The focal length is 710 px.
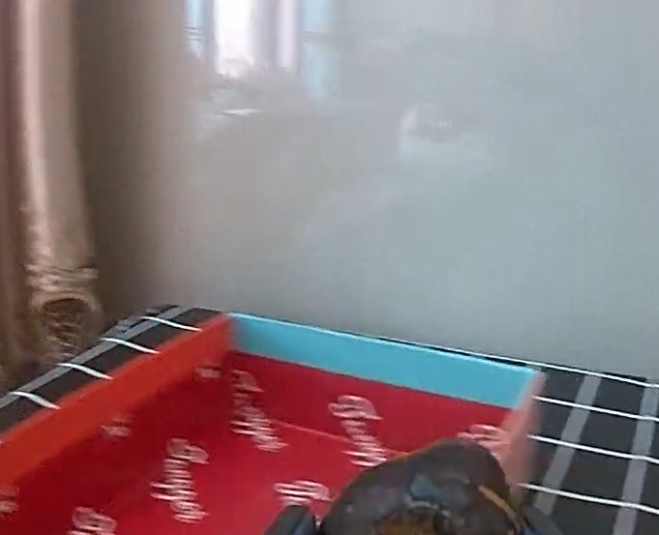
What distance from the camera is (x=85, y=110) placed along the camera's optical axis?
0.646 meters

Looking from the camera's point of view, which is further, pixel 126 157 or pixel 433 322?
pixel 126 157

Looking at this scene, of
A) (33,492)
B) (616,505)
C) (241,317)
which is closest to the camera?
(33,492)

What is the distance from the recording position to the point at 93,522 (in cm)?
29.3

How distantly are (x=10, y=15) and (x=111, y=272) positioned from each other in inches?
10.36

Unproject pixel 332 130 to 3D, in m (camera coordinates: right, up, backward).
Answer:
(0.001, 0.104, -0.540)

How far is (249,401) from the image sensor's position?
0.390 meters

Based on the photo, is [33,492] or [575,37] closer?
[33,492]

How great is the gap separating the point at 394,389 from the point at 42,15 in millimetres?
426

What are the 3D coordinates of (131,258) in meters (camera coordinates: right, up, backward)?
(-0.187, 0.011, -0.661)

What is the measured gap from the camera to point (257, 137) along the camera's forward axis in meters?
0.571

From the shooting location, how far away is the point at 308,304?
58.5 cm

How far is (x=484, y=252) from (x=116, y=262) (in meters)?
0.354

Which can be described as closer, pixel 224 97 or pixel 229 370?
pixel 229 370

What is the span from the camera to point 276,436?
36.9 cm

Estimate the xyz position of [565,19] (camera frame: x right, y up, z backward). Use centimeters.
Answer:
(15.2, 16.9, -44.4)

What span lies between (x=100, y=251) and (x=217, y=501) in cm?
42.2

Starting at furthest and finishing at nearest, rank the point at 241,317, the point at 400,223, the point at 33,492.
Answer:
the point at 400,223 → the point at 241,317 → the point at 33,492

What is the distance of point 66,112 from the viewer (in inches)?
22.36

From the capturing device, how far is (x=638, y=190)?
1.468 ft

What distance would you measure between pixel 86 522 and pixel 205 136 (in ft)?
1.227

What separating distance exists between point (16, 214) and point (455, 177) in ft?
1.221

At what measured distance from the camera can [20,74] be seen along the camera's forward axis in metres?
0.550
